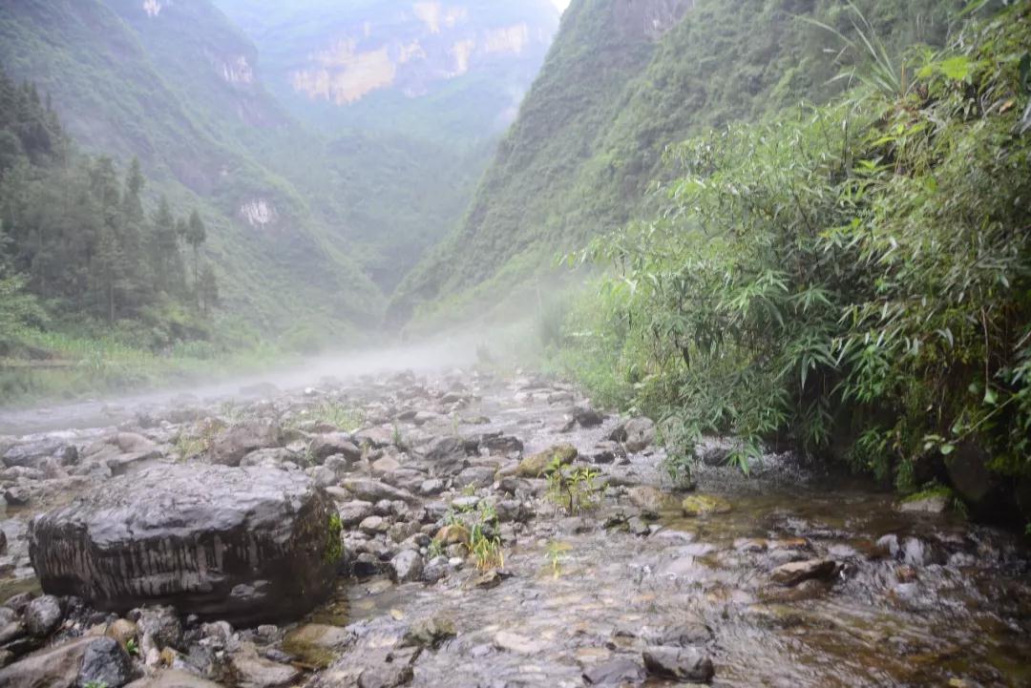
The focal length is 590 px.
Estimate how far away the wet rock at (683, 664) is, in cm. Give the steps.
Edges: (642, 660), (714, 667)
Physical size ≈ 36.5 cm
Size in the image = √((714 - 642)² + (667 - 660)²) = 72 px
Distance from the camera = focal length × physical size / size in the image = 590 × 36.5 / 72 = 299.1 cm
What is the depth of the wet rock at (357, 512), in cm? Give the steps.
Edges: (339, 516), (373, 506)
Physical size ≈ 35.1 cm
Size in the image = √((373 - 339)² + (516 - 506)²) = 35 px
Distance from the camera = focal length × physical size / size in the image = 590 × 35.1 / 35 = 591.7 cm
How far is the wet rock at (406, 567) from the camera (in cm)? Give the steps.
Edges: (407, 548), (407, 582)
Physical size ≈ 26.3 cm
Size in the image = 582 - 548 = 34 px
Distance from the camera = focal length × physical size / size in the image = 590 × 26.3 / 34 = 456.4 cm
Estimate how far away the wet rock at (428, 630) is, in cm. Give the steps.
Edges: (400, 642), (455, 629)
Physical size ≈ 34.3 cm
Size in the image = √((455 - 400)² + (642 - 629)²) = 57 px
Distance from the camera = focal length × physical size / size in the image = 590 × 34.3 / 57 = 355.0 cm
